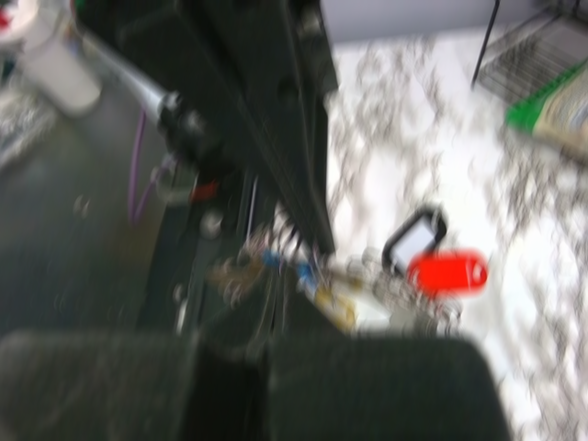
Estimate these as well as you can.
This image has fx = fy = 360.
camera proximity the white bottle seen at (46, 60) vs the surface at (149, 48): the surface at (149, 48)
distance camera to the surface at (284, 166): 5.6 in
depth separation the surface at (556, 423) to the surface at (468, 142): 6.2 in
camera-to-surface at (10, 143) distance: 24.1 in
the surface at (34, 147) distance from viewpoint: 25.1 in
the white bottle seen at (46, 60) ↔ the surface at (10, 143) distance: 6.3 in
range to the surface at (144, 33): 4.0 in
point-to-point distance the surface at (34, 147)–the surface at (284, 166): 27.1 in
